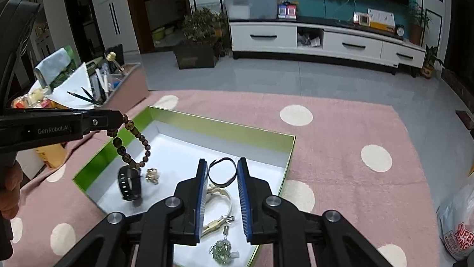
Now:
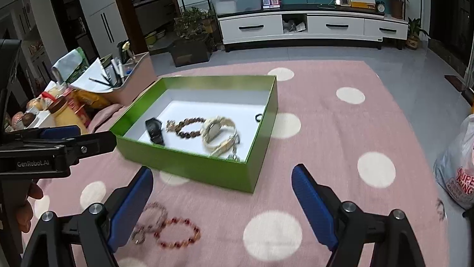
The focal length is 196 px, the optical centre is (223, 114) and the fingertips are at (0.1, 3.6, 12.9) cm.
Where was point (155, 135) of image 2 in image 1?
[129, 192]
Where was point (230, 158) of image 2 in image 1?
[219, 246]
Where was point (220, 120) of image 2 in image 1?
[212, 189]
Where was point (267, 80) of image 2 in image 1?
[283, 139]
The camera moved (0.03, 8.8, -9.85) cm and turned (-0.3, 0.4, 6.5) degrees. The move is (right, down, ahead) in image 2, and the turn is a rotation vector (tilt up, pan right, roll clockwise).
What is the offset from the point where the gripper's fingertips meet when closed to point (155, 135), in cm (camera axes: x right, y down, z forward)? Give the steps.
Same point in image 1: (129, 192)
Lens distortion: too large to triangulate
Depth by eye: about 34.1 cm
Right of the camera: about -12.3 cm
Down from the camera: about 3.8 cm
Offset = (right, down, depth) - fingertips = (-12.3, 3.8, 34.1) - (0.1, 3.6, 12.9) = (-12.4, 0.2, 21.2) cm
Would the fingertips close on that exact spot? no
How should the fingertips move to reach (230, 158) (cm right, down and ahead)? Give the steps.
Same point in image 1: (219, 246)
Lens distortion: too large to triangulate
Depth by eye: about 30.4 cm
Right of the camera = (x - centre x) * depth / focal length = (230 - 223) * 30.4 / 196 = 1.1 cm
Down from the camera = (y - centre y) * depth / focal length = (158 - 114) * 30.4 / 196 = 6.8 cm
Offset = (right, down, depth) - fingertips = (1.1, 6.8, 30.4) - (0.1, 3.6, 12.9) = (1.0, 3.2, 17.5) cm
Would the fingertips close on that exact spot? no
